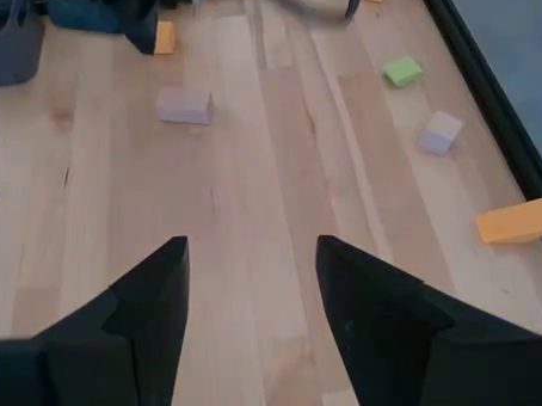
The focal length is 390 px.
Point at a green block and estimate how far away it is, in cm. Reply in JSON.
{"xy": [402, 71], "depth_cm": 45.9}
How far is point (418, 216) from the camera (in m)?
0.392
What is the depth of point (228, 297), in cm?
37.1
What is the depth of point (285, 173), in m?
0.426
